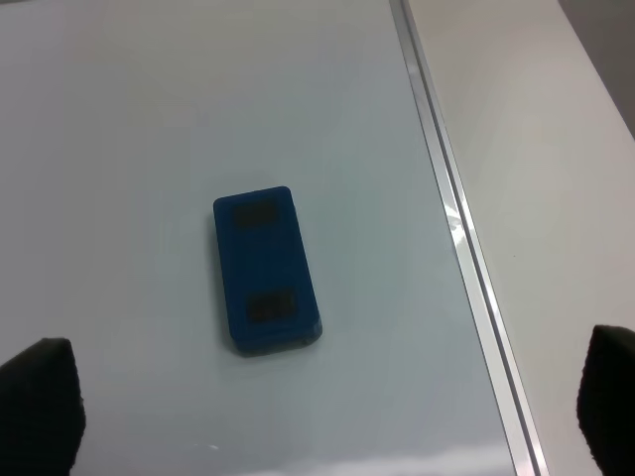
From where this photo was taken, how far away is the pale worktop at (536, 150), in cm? around 46.3 cm
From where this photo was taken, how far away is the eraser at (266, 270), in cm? around 38.5 cm
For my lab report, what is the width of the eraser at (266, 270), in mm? around 56 mm
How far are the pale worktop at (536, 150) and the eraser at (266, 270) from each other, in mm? around 234 mm
